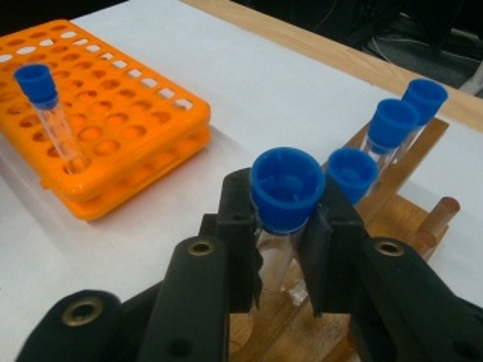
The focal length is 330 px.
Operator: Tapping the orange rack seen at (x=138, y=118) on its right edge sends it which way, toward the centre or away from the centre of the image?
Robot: away from the centre
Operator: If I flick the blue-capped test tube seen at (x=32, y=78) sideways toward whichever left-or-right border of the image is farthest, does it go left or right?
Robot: right
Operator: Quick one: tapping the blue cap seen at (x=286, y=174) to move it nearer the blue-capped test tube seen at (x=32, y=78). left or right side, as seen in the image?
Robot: right
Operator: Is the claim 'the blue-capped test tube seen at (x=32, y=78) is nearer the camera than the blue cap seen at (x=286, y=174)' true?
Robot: no
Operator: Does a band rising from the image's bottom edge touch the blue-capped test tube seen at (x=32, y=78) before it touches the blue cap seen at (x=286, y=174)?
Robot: no
